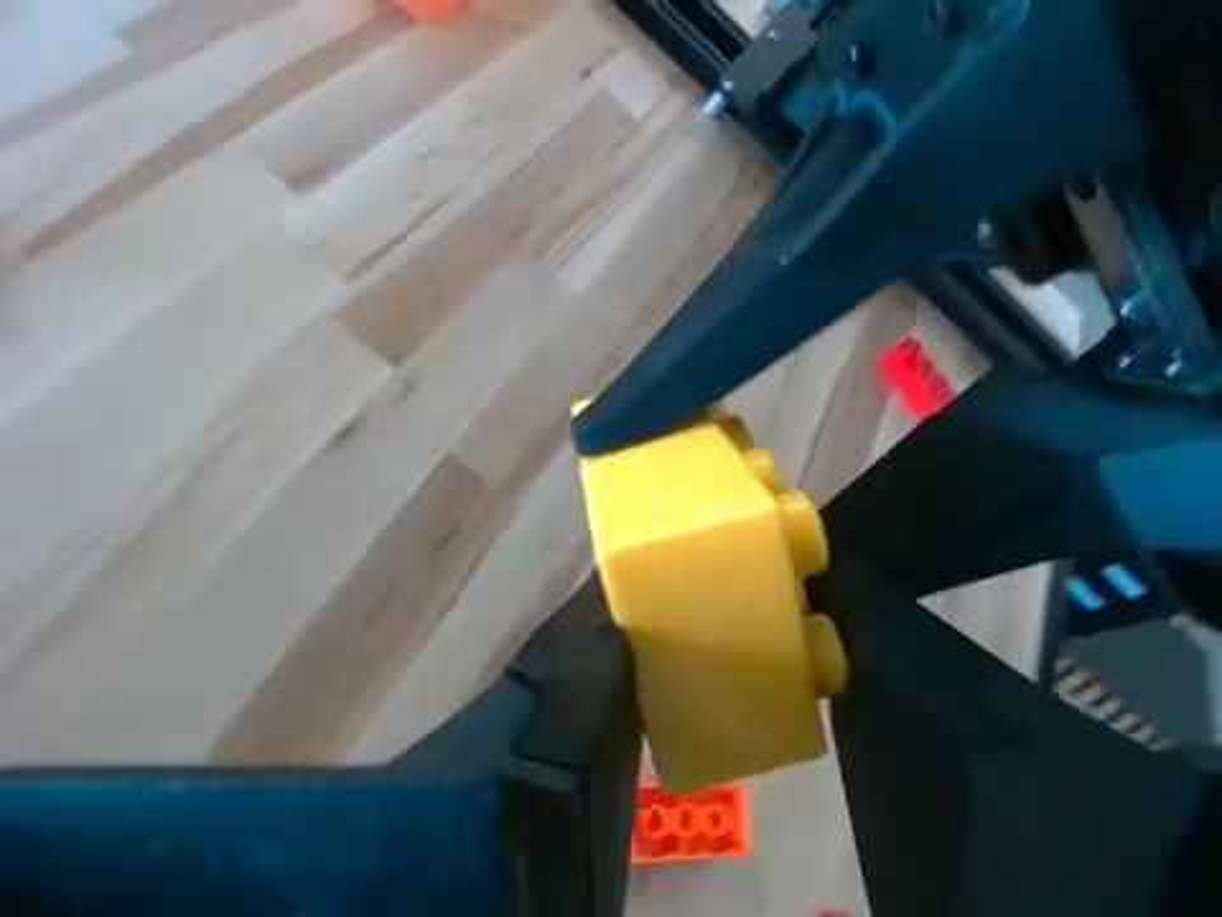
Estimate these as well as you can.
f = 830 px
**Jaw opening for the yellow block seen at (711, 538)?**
2.3 centimetres

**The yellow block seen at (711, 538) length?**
4.3 centimetres

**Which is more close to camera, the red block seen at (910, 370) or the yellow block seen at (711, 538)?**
The yellow block

